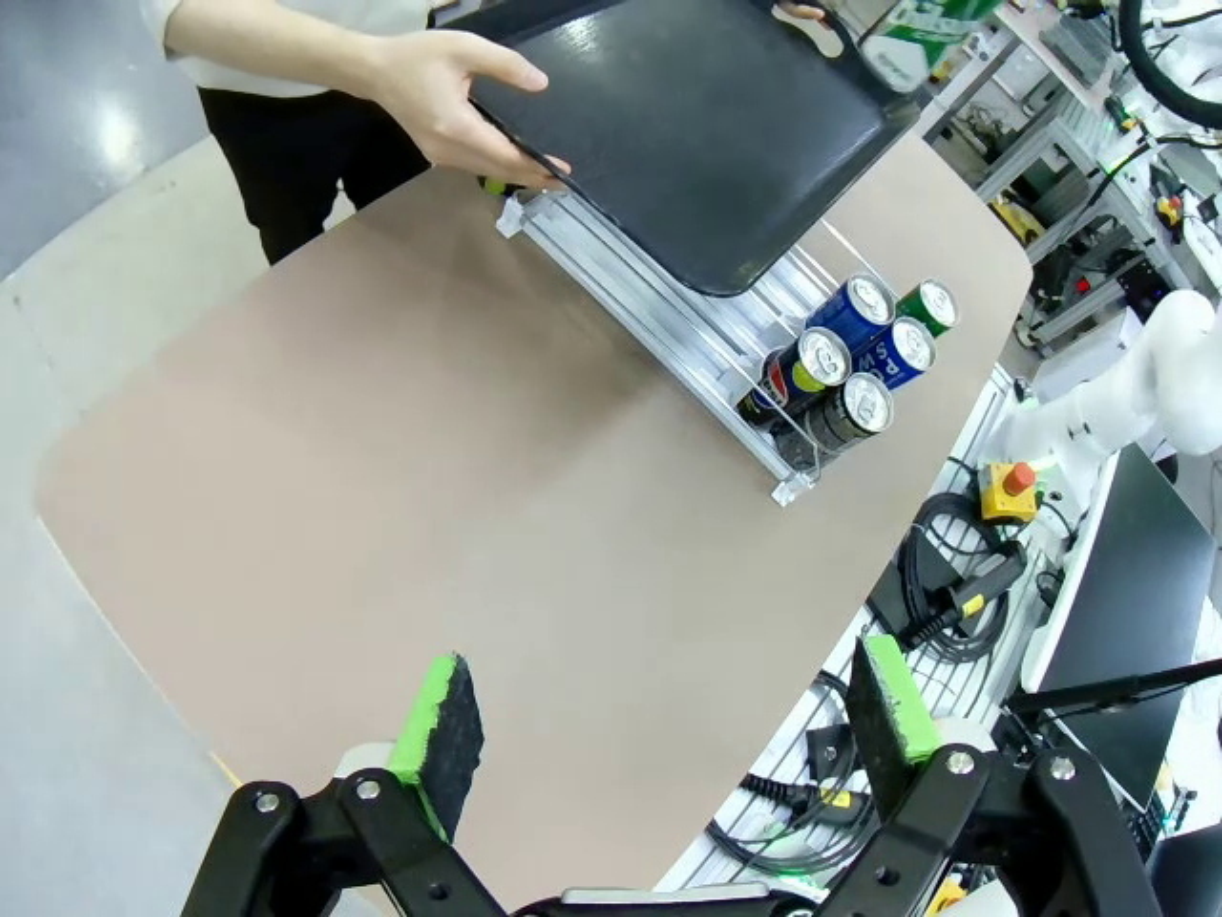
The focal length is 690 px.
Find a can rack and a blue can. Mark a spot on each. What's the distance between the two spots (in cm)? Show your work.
Can rack: pixel (715, 344), depth ~ 65.5 cm
Blue can: pixel (860, 314), depth ~ 54.5 cm
Offset in the image plane ~ 10.9 cm
Depth offset = 65.5 - 54.5 = 11.0 cm
Distance = sqrt(offset in the image plane**2 + depth offset**2) = sqrt(10.9**2 + 11.0**2) = 15.5 cm
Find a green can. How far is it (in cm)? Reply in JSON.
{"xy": [930, 304], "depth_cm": 58.0}
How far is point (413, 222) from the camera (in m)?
0.60
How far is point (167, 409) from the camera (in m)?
0.48
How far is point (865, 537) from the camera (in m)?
0.65
